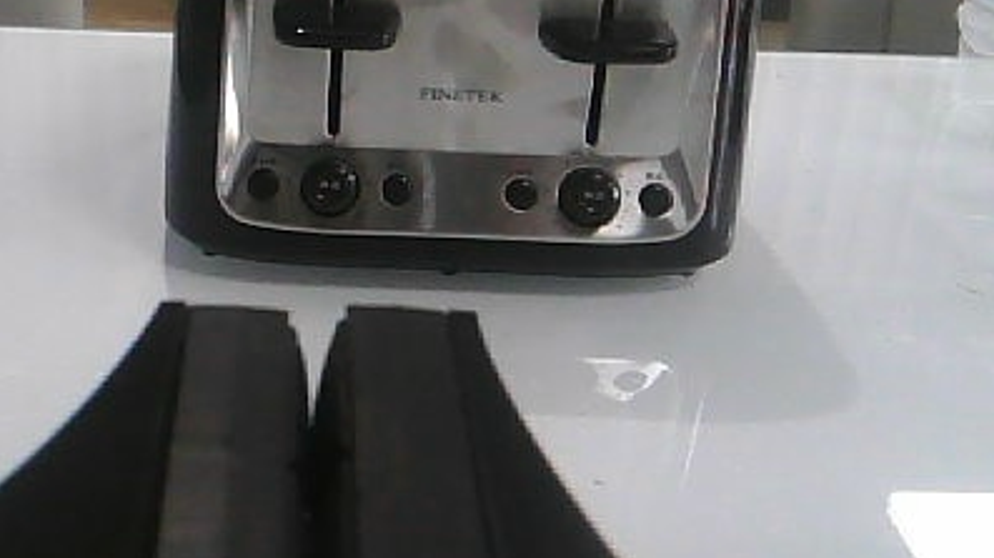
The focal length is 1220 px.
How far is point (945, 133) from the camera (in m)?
0.792
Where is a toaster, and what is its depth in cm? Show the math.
Location: (469, 53)
Endpoints: (176, 40), (749, 66)
Apparent size = √((749 − 176)² + (66 − 40)²) = 574 px
Real size ≈ 25.0 cm
Depth = focal length × real size ÷ apparent size = 1220 × 25.0 ÷ 574 = 53.1 cm
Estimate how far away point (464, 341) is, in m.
0.110
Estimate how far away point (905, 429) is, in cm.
47.3
